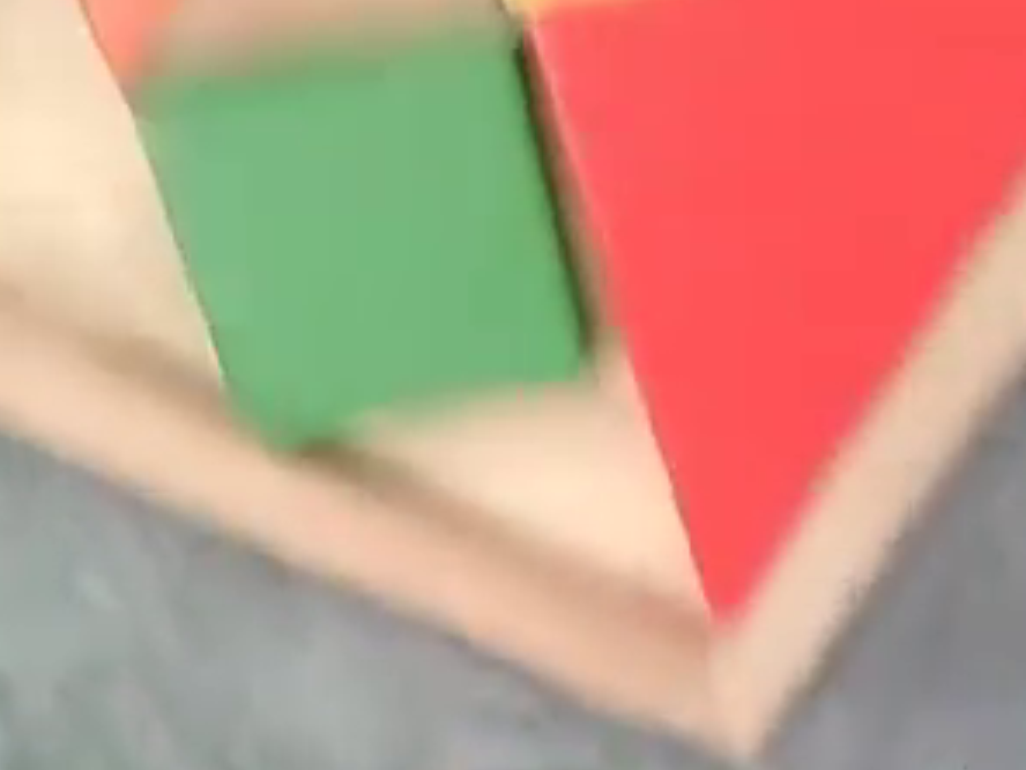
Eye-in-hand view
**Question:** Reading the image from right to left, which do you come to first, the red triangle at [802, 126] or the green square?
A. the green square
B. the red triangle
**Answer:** B

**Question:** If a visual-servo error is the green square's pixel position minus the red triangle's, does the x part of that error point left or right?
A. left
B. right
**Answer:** A

